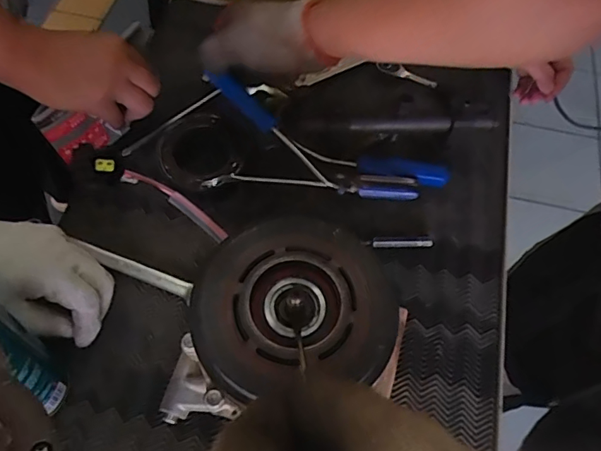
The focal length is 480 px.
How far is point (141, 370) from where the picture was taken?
0.437m

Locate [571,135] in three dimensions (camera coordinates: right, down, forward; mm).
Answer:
(906, -301, 1601)

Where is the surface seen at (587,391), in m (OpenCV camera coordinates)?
(0.271, 0.157, 0.452)

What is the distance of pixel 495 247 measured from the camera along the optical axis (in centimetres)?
50.0

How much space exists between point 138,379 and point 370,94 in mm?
389

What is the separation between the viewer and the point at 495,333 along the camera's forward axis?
0.453 meters

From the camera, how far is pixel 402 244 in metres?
0.493

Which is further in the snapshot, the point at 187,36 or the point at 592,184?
the point at 592,184

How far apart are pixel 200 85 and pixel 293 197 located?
19.1 centimetres

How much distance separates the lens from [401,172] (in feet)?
1.696

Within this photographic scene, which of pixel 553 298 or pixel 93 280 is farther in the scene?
pixel 553 298

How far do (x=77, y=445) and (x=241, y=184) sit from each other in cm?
27.2

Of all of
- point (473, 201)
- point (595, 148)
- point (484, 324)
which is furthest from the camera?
point (595, 148)

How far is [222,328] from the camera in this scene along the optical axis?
25.3cm

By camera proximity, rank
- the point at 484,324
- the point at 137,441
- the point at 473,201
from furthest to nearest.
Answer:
the point at 473,201 > the point at 484,324 > the point at 137,441

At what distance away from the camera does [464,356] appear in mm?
445

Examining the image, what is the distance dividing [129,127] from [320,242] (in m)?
0.349

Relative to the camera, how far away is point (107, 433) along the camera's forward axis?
40.1 centimetres

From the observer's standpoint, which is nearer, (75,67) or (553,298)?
(75,67)

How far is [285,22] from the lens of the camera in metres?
0.436

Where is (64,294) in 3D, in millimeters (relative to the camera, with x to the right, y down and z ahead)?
(-198, 58, 404)

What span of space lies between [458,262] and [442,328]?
0.073m

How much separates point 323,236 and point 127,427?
0.261m
